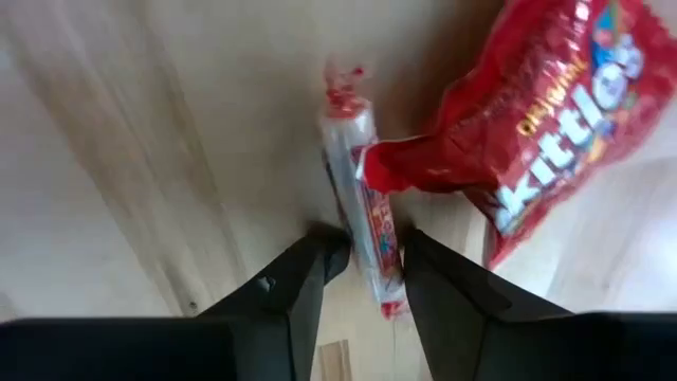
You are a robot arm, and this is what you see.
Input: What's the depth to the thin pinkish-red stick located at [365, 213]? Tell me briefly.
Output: The thin pinkish-red stick located at [365, 213] appears at a camera distance of 8.5 cm.
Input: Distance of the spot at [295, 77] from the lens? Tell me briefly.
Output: Measured from the camera, the spot at [295, 77] is 7.0 cm away.
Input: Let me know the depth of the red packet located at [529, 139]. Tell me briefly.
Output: Along the camera's viewing axis, the red packet located at [529, 139] is 6.9 cm out.
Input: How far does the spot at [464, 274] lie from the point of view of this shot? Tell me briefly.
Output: In this image, the depth of the spot at [464, 274] is roughly 7.6 cm.
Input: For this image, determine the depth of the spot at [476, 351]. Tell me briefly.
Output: The distance from the camera to the spot at [476, 351] is 6.5 cm.
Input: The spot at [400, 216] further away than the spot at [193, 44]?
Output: Yes
